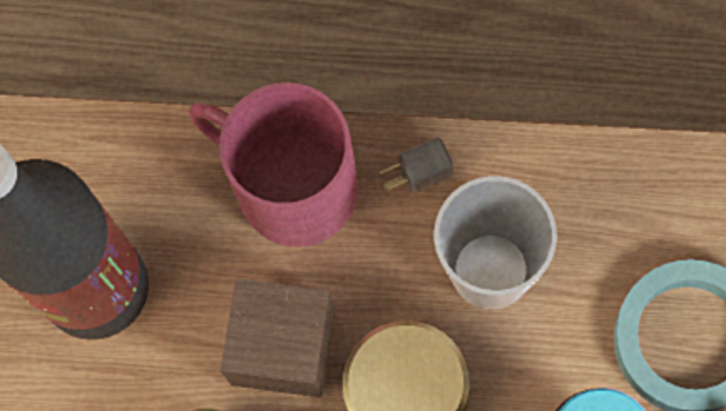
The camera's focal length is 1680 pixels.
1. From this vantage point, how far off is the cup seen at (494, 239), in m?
Close to 1.173 m.
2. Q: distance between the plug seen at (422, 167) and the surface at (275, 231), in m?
About 0.110 m.
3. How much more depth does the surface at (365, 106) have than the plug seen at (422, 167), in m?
It's 0.886 m deeper.
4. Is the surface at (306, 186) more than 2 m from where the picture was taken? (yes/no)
no
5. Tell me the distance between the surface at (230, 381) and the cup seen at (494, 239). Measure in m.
Estimated: 0.208 m.
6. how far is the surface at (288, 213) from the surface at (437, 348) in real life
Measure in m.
Somewhere around 0.138 m.
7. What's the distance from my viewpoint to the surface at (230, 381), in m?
I'd estimate 1.140 m.
